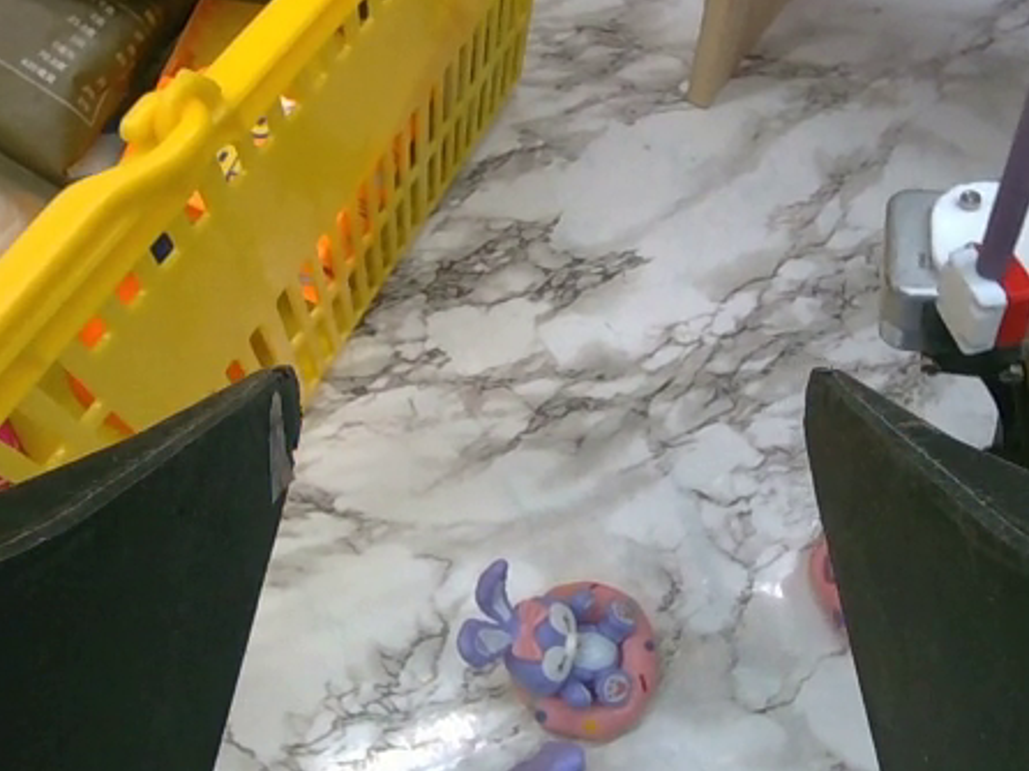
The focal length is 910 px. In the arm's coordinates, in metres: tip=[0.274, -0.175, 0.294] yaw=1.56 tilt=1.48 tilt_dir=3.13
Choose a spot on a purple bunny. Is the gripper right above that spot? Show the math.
Purple bunny: at (564, 654)
Where the gripper would land: (531, 684)
Offset right in the image ~ 0.012 m
Offset up in the image ~ 0.011 m
Image right, in the arm's axes = (cos(yaw), sin(yaw)) = (cos(1.56), sin(1.56)) = (0.011, 1.000)
Image up, in the arm's axes = (-sin(yaw), cos(yaw)) = (-1.000, 0.011)
Move = offset right * image right + offset up * image up = 0.012 * (0.011, 1.000) + 0.011 * (-1.000, 0.011) = (-0.011, 0.012) m
New position = tip + move = (0.274, -0.175) + (-0.011, 0.012) = (0.263, -0.163) m
Length of the move = sqrt((-0.011)**2 + 0.012**2) = 0.016 m
Lined up (within 0.02 m)? 0.016 < 0.02, so yes
